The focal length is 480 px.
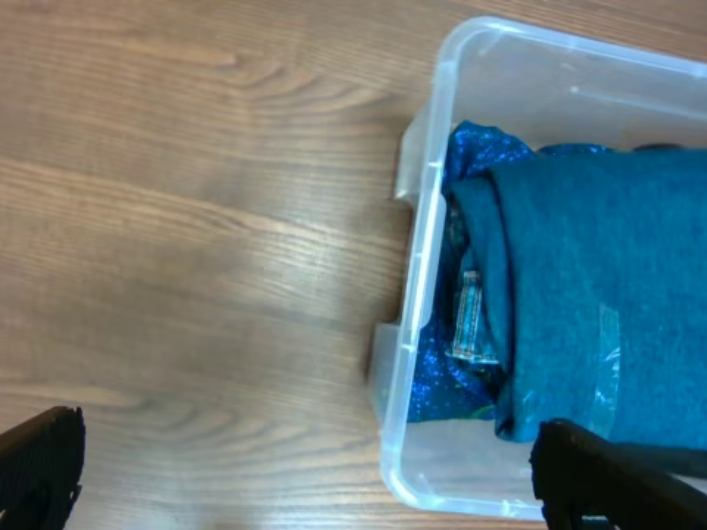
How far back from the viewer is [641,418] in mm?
294

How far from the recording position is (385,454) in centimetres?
26.2

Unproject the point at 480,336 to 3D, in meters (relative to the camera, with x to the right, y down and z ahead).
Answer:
(0.077, 0.044, 0.300)

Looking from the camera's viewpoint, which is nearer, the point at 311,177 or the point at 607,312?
the point at 607,312

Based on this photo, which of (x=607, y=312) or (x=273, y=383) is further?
(x=273, y=383)

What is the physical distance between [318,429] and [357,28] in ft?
1.089

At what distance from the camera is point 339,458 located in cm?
39.3

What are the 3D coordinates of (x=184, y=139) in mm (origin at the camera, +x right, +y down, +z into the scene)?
(-135, -100, 371)

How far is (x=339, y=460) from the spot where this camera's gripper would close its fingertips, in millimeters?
324

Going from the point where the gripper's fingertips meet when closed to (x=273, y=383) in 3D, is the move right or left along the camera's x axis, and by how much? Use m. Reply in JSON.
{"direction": "left", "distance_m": 0.056}

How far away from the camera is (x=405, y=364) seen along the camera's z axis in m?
0.263

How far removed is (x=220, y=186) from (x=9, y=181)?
162 millimetres

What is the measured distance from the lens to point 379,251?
400 mm

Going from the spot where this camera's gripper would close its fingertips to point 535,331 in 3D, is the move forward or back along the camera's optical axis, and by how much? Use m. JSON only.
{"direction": "forward", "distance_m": 0.190}

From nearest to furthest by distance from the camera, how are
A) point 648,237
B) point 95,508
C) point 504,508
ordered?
point 504,508 < point 648,237 < point 95,508

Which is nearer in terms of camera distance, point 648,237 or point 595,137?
point 648,237

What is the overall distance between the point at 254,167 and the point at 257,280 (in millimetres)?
91

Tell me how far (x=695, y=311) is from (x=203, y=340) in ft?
1.083

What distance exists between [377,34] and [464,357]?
0.273 meters

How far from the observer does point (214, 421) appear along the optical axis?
0.374 metres

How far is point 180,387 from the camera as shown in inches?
14.53

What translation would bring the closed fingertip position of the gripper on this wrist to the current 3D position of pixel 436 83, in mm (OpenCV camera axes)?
(55, -135, 175)

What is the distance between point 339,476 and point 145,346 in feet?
0.623

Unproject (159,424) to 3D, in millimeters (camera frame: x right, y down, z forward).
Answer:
(-154, 127, 366)

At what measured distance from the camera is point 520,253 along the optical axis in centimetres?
29.1

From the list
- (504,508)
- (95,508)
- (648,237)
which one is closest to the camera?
(504,508)

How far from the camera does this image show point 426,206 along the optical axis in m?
0.267
